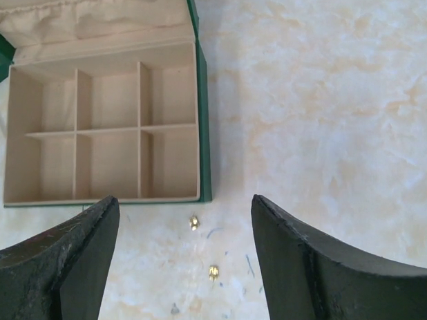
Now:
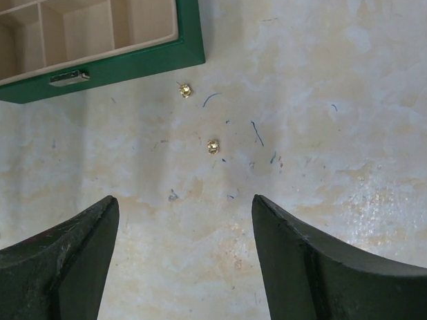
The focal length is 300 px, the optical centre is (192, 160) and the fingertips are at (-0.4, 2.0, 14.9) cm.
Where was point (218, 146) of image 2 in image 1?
[217, 272]
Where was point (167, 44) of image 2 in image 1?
[190, 201]
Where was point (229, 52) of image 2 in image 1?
[232, 197]
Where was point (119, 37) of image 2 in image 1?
[144, 182]
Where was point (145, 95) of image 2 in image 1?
[158, 219]
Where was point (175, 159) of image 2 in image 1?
[179, 277]
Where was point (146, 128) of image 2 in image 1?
[156, 248]
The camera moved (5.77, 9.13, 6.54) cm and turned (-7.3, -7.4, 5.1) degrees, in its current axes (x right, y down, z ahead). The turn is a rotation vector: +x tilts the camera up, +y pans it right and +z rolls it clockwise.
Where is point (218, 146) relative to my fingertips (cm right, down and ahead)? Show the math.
Match in image 1: (217, 272)
Lens distortion: small
Corrected for the turn = (217, 272) rotated by (7.3, 7.4, -5.1) degrees = (263, 228)
Parallax in y = 228 - 146 = 82 px
Pixels from centre = 228 - 160 = 68 px
Depth = (focal length * move down - pixels from centre * move ahead) / parallax = (300 * 9.13 - 68 * 6.54) / 82 = (2739 - 444.72) / 82 = 2294.28 / 82 = 28.0 cm
Right of the camera = (x - centre x) * depth / focal length = (218 - 192) * 28.0 / 300 = 2.4 cm
Down from the camera = (y - centre y) * depth / focal length = (146 - 160) * 28.0 / 300 = -1.3 cm
Offset = (right, down, depth) - fingertips = (2.4, -1.3, 28.0) - (-0.4, 2.0, 14.9) = (2.8, -3.3, 13.1) cm
Between the fingers? no
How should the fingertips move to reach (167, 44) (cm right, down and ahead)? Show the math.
Match in image 1: (190, 201)
Lens distortion: small
Corrected for the turn = (190, 201) rotated by (7.3, 7.4, -5.1) degrees = (231, 161)
Parallax in y = 161 - 44 = 117 px
Pixels from centre = 161 - 160 = 1 px
Depth = (focal length * move down - pixels from centre * move ahead) / parallax = (300 * 9.13 - 1 * 6.54) / 117 = (2739 - 6.54) / 117 = 2732.46 / 117 = 23.4 cm
Right of the camera = (x - centre x) * depth / focal length = (167 - 192) * 23.4 / 300 = -1.9 cm
Down from the camera = (y - centre y) * depth / focal length = (44 - 160) * 23.4 / 300 = -9.0 cm
Offset = (right, down, depth) - fingertips = (-1.9, -9.0, 23.4) - (-0.4, 2.0, 14.9) = (-1.5, -11.0, 8.5) cm
Between the fingers? no
